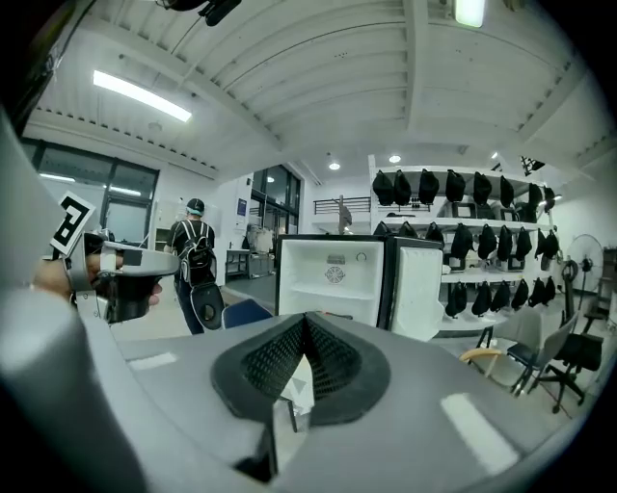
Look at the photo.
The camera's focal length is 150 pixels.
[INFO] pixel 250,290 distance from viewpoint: 3.08 m
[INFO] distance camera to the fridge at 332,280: 0.74 m
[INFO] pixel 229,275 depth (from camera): 3.43 m
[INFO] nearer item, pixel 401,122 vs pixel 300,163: pixel 401,122
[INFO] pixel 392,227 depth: 1.07 m
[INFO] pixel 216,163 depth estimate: 2.78 m
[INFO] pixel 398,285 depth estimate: 0.42 m
